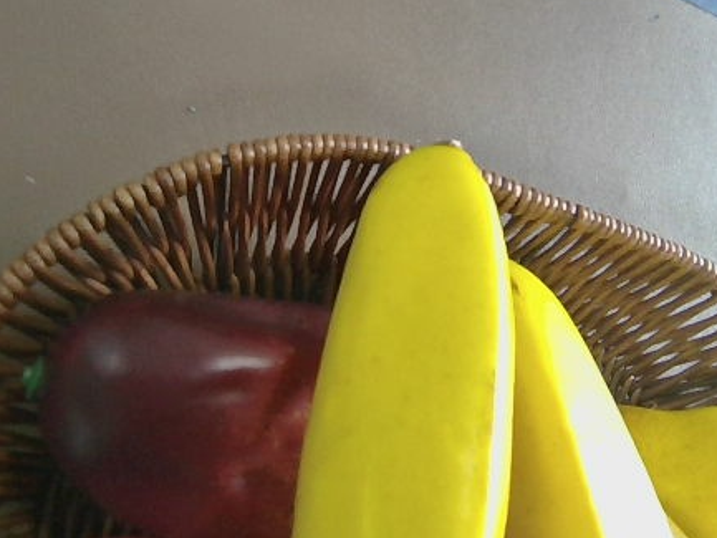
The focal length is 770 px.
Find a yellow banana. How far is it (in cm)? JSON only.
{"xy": [404, 462], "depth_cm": 11.8}
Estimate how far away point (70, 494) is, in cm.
20.0
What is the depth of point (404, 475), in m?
0.117
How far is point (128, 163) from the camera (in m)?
0.226
